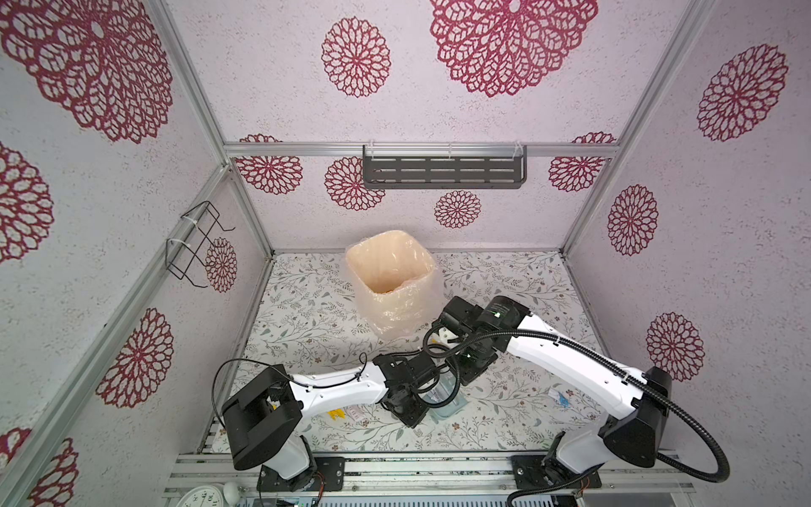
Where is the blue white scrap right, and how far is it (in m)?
(556, 395), 0.869 m
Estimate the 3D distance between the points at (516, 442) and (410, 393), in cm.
34.1
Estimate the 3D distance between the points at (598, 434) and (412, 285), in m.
0.47
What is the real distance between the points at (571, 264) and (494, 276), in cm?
35.1
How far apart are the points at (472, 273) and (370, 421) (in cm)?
62.9
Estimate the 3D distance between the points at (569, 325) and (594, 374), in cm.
64.6
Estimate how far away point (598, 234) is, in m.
1.09
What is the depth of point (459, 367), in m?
0.64
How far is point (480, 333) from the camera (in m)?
0.51
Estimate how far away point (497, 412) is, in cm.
85.4
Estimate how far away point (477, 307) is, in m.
0.59
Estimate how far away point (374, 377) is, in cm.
56.4
